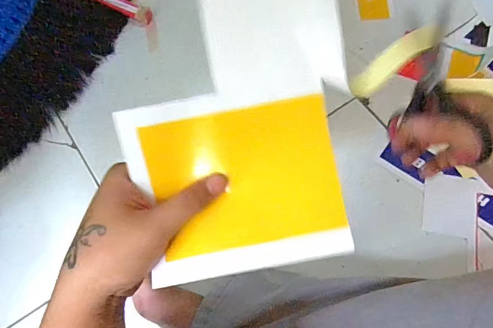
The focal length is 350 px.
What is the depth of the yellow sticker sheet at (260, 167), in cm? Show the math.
Endpoints: (128, 173), (330, 135)
Physical span ≈ 13.4 cm
Apparent span = √((330 - 128)² + (173 - 135)²) = 206 px
Depth = focal length × physical span / apparent span = 350 × 13.4 / 206 = 22.8 cm
